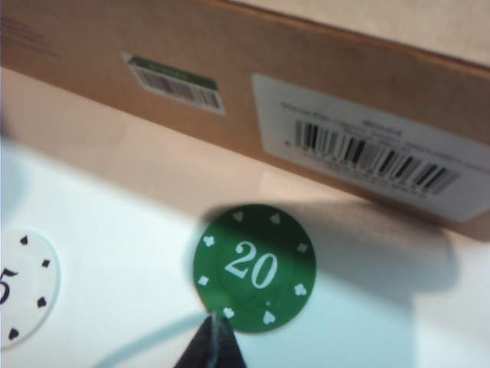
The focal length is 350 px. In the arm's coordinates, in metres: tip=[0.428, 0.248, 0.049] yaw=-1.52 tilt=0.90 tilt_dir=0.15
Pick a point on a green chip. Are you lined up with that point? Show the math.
Green chip: pixel (256, 264)
Spot straight below the gripper: (224, 317)
Error right in the image ≈ 0.010 m
Error up in the image ≈ 0.016 m
Image right, in the arm's axes = (cos(yaw), sin(yaw)) = (cos(-1.52), sin(-1.52)) = (0.051, -0.999)
Image up, in the arm's axes = (-sin(yaw), cos(yaw)) = (0.999, 0.051)
Move = error right * image right + error up * image up = 0.010 * (0.051, -0.999) + 0.016 * (0.999, 0.051) = (0.016, -0.009) m
New position = tip + move = (0.428, 0.248) + (0.016, -0.009) = (0.444, 0.239) m
Distance to move = sqrt(0.016^2 + (-0.009)^2) = 0.018 m
Lined up (within 0.02 m)? 0.018 < 0.02, so yes
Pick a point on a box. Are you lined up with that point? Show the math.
Box: pixel (377, 118)
Spot straight below the gripper: (224, 317)
Error right in the image ≈ 0.038 m
Error up in the image ≈ 0.039 m
Image right, in the arm's axes = (cos(yaw), sin(yaw)) = (cos(-1.52), sin(-1.52)) = (0.051, -0.999)
Image up, in the arm's axes = (-sin(yaw), cos(yaw)) = (0.999, 0.051)
Move = error right * image right + error up * image up = 0.038 * (0.051, -0.999) + 0.039 * (0.999, 0.051) = (0.041, -0.036) m
New position = tip + move = (0.428, 0.248) + (0.041, -0.036) = (0.469, 0.212) m
Distance to move = sqrt(0.041^2 + (-0.036)^2) = 0.055 m
Lined up (within 0.02 m)? 0.055 >= 0.02, so no
